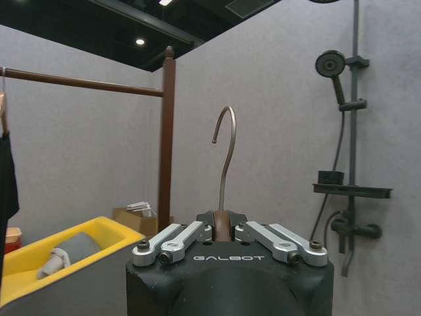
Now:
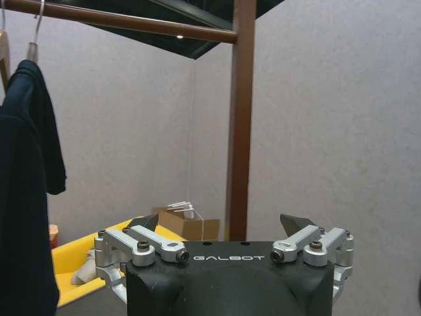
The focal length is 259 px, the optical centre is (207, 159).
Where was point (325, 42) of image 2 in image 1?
hidden
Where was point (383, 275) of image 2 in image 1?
[366, 266]
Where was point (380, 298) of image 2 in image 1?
[363, 285]
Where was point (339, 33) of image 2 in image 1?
hidden
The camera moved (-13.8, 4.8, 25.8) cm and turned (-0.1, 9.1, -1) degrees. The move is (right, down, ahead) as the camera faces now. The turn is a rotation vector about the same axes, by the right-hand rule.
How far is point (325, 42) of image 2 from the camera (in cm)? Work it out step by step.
Match in image 1: hidden, so can't triangulate
Depth ≈ 107.4 cm
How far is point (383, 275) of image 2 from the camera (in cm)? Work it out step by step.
Match in image 1: (366, 266)
Lens distortion: small
With the camera's turn undone = (366, 266) rotated by (0.1, -9.1, 1) degrees = (312, 259)
Parallax in x = 312 - 383 = -71 px
Pixels from centre = 312 - 207 = 105 px
Depth = (focal length × move right - pixels from centre × move ahead) / parallax = (259 × (-13.8) - 105 × 25.8) / (-71) = (-3574.2 - 2709) / (-71) = -6283.2 / (-71) = 88.5 cm
